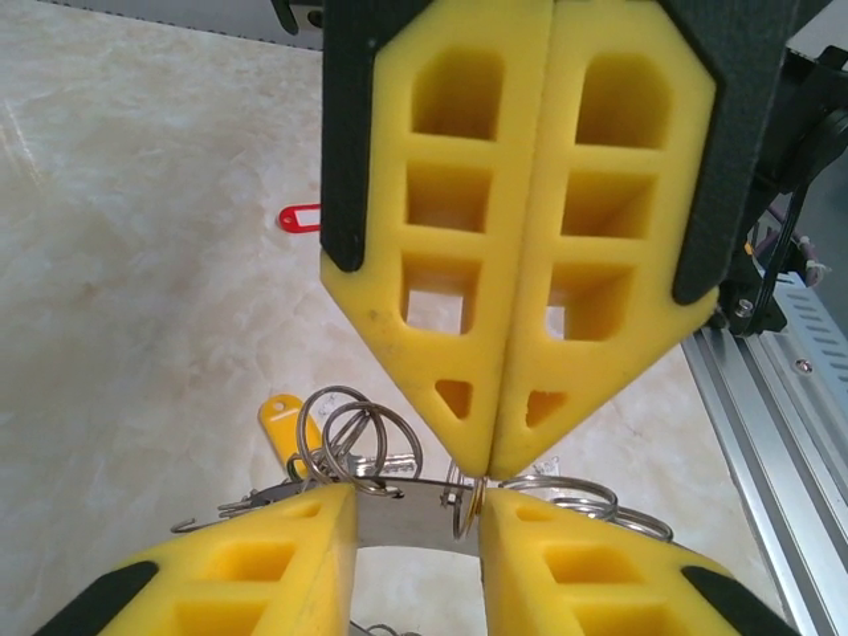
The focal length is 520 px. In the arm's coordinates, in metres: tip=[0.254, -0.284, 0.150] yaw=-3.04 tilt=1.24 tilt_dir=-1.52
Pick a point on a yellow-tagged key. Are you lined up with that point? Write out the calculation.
Yellow-tagged key: pixel (278, 414)
Spot straight below the gripper: (419, 512)
Offset right in the picture ≈ -0.050 m
Offset up in the picture ≈ 0.106 m
Picture right, in the arm's axes = (cos(yaw), sin(yaw)) = (cos(-3.04), sin(-3.04)) = (-0.995, -0.101)
Picture up, in the arm's axes = (-sin(yaw), cos(yaw)) = (0.101, -0.995)
Move = offset right × picture right + offset up × picture up = -0.050 × (-0.995, -0.101) + 0.106 × (0.101, -0.995) = (0.060, -0.100) m
Target = tip + move = (0.254, -0.284) + (0.060, -0.100) = (0.314, -0.384) m
Distance to move = √(0.060² + (-0.100)²) = 0.117 m
Lined up (within 0.02 m)? 0.117 ≥ 0.02, so no
